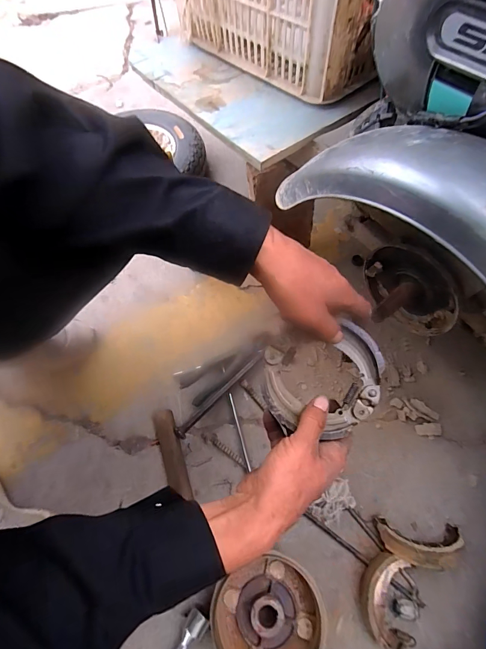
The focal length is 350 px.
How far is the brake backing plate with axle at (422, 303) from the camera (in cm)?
47.7
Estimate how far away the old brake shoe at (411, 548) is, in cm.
49.3
